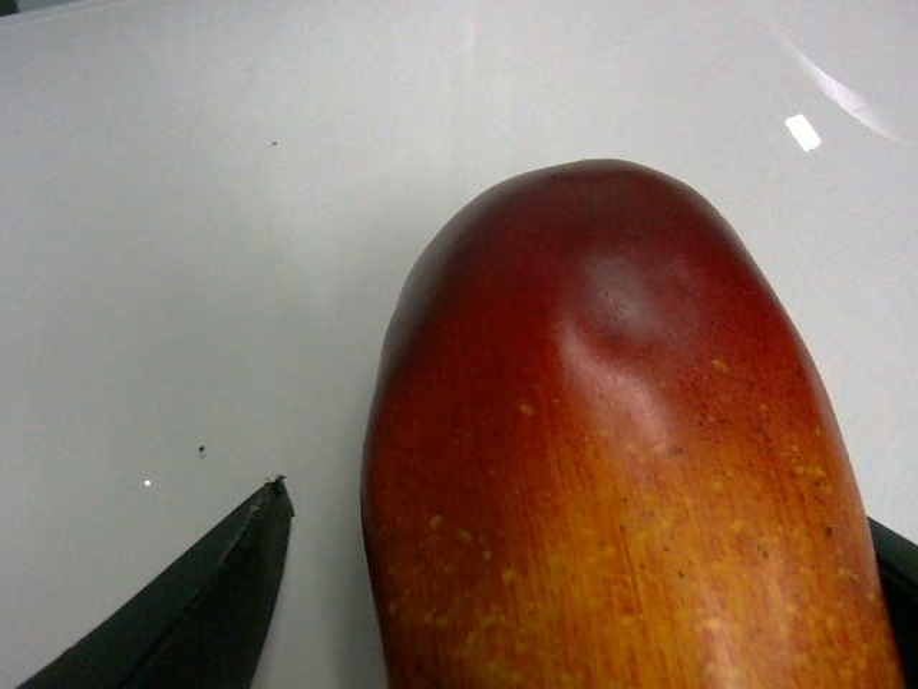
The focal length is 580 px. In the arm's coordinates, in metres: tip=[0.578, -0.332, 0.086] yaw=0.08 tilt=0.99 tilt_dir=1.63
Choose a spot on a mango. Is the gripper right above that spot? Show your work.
Mango: pixel (617, 474)
Going straight down, the gripper lands at: (522, 486)
Gap right in the picture ≈ 0.006 m
Gap up in the picture ≈ -0.008 m, ignoring height (the point only appears above the landing spot because of the viewpoint)
Picture right, in the arm's axes = (cos(yaw), sin(yaw)) = (cos(0.08), sin(0.08)) = (0.997, 0.080)
Picture up, in the arm's axes = (-sin(yaw), cos(yaw)) = (-0.080, 0.997)
Move = gap right × picture right + gap up × picture up = 0.006 × (0.997, 0.080) + (-0.008) × (-0.080, 0.997) = (0.007, -0.007) m
Target = tip + move = (0.578, -0.332) + (0.007, -0.007) = (0.585, -0.339) m
Distance to move = √(0.007² + (-0.007)²) = 0.010 m
Lined up (within 0.02 m)? 0.010 < 0.02, so yes
